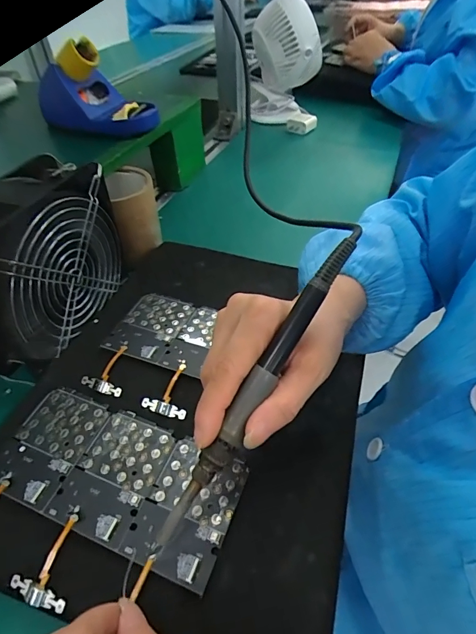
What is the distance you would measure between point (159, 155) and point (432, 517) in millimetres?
505

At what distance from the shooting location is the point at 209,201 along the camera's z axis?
1.948ft

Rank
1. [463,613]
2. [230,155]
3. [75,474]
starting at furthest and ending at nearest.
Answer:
1. [230,155]
2. [75,474]
3. [463,613]

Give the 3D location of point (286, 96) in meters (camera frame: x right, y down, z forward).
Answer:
(0.099, -0.450, 0.787)

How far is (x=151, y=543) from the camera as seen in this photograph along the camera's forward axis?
22.8 centimetres

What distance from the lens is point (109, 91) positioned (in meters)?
0.493

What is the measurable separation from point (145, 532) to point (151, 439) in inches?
2.29

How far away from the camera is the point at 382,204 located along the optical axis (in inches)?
14.41

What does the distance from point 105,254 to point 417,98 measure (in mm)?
635

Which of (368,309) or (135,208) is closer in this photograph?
(368,309)

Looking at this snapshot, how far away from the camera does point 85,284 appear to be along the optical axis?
0.344 meters

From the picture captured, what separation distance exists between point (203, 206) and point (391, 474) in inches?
17.81

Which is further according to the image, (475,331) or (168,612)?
(475,331)

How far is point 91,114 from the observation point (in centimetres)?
46.7

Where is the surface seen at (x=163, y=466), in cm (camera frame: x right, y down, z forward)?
(-5.0, 10.0, 25.9)

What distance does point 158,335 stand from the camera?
339 millimetres

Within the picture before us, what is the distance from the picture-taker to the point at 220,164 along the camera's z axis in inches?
25.92

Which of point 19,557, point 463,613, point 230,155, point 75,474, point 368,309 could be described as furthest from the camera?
point 230,155

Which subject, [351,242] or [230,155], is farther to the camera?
[230,155]

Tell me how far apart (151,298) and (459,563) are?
303 millimetres

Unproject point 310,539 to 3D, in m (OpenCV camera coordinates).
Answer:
(0.044, 0.135, 0.234)

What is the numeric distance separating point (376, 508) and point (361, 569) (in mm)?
58

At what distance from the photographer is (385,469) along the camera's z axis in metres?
0.292
